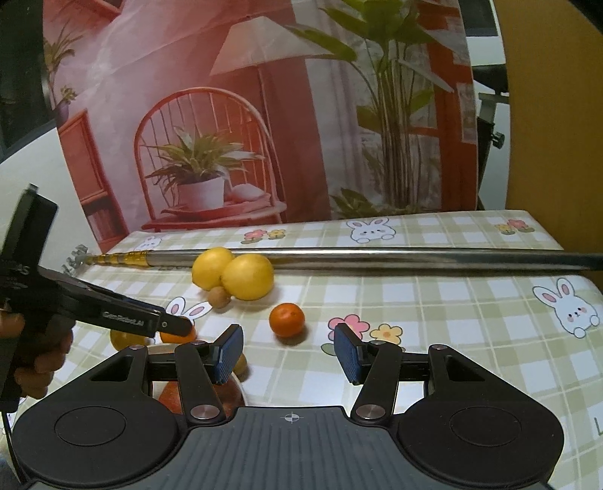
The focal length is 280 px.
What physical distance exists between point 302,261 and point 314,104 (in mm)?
405

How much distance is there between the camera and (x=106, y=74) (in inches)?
21.29

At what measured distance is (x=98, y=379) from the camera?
0.062m

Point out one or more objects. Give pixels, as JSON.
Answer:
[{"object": "red apple", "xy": [177, 400]}]

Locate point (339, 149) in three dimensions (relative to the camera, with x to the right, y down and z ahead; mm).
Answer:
(116, -263, 607)

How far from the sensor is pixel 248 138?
0.624 meters

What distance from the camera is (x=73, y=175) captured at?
28.72 inches

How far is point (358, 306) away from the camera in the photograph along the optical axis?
29.3 cm

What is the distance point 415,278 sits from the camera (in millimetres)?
308

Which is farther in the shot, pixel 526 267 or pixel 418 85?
pixel 418 85

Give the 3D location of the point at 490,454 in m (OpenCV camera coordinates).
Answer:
(0.039, 0.037, 0.034)

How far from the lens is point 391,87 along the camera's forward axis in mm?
499

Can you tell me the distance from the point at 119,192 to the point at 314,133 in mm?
613

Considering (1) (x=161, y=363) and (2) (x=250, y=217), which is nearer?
(1) (x=161, y=363)

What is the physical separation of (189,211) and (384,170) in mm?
536

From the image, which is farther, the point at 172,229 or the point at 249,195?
the point at 172,229

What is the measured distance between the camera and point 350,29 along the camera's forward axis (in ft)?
1.445

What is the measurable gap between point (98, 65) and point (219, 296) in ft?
2.626
